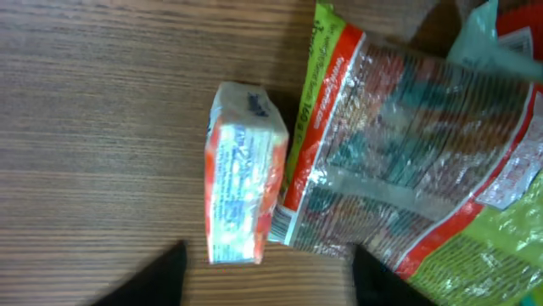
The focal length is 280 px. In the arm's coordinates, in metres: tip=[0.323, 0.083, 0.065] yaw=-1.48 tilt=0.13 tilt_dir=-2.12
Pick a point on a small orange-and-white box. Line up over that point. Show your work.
Small orange-and-white box: pixel (244, 195)
Where the gripper would land: (263, 209)
Error right in the image ≈ -0.007 m
Error up in the image ≈ 0.009 m
Image right, in the arm's axes = (cos(yaw), sin(yaw)) = (cos(-1.48), sin(-1.48)) = (0.091, -0.996)
Image up, in the arm's axes = (-sin(yaw), cos(yaw)) = (0.996, 0.091)
Move = error right · image right + error up · image up = -0.007 · (0.091, -0.996) + 0.009 · (0.996, 0.091) = (0.008, 0.008) m
New position = tip + move = (0.323, 0.083) + (0.008, 0.008) = (0.331, 0.091) m
Length of the move = √(0.008² + 0.008²) = 0.011 m
Lined up to begin with (within 0.02 m)? 0.011 < 0.02, so yes
